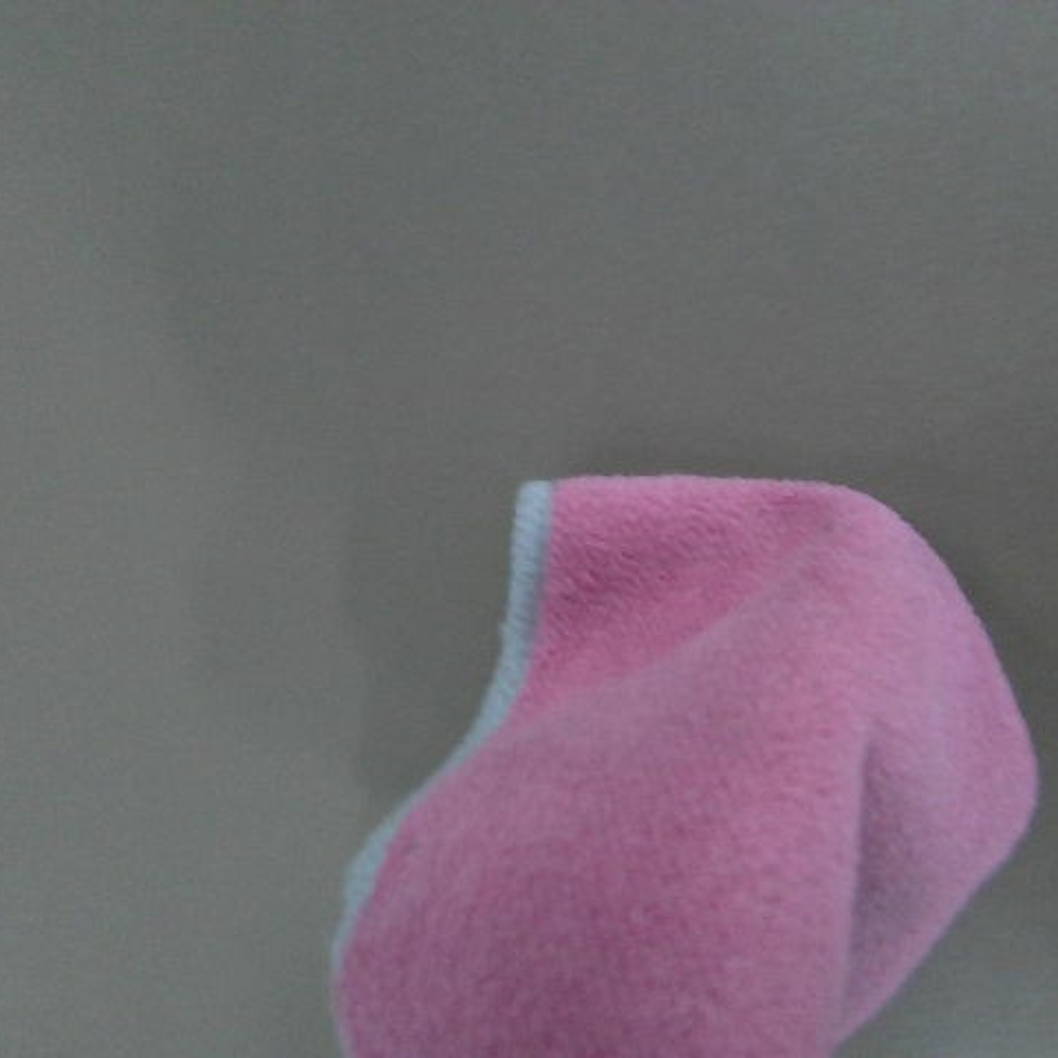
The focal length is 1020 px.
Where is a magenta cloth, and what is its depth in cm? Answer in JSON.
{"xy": [754, 772], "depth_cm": 13.7}
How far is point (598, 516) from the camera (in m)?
0.176
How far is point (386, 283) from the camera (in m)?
0.186
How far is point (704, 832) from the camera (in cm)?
13.3
